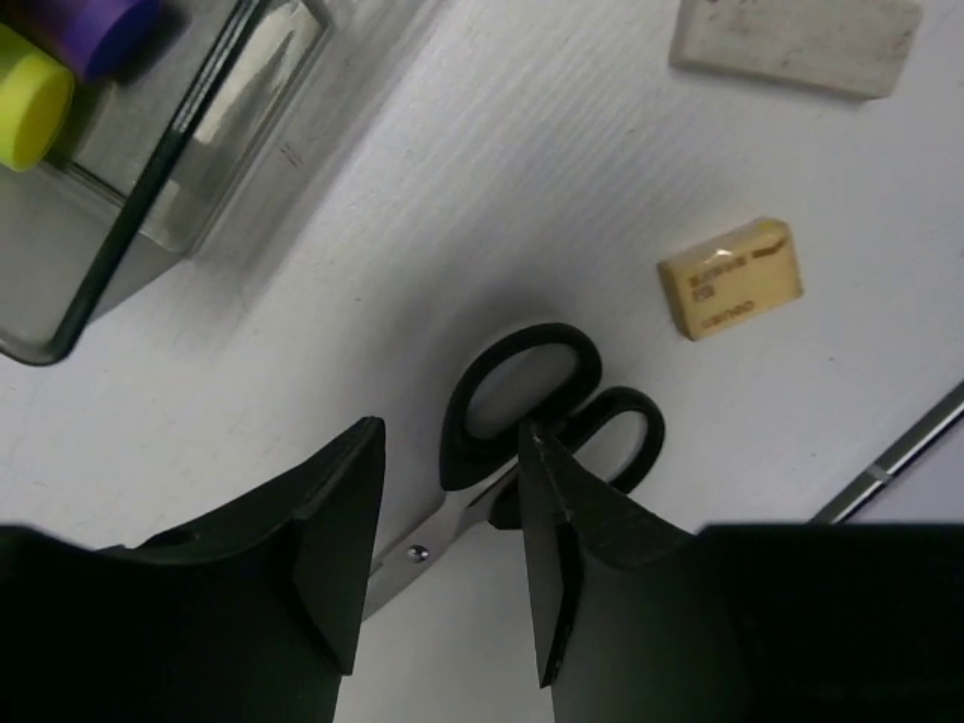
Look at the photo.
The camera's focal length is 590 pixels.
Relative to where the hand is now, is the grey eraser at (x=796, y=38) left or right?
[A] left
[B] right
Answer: [B]
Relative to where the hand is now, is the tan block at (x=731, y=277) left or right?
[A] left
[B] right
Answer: [B]
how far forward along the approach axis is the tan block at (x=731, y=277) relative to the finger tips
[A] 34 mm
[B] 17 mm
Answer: [A]
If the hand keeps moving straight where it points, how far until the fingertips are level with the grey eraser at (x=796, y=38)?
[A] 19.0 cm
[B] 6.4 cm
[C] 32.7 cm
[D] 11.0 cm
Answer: [B]
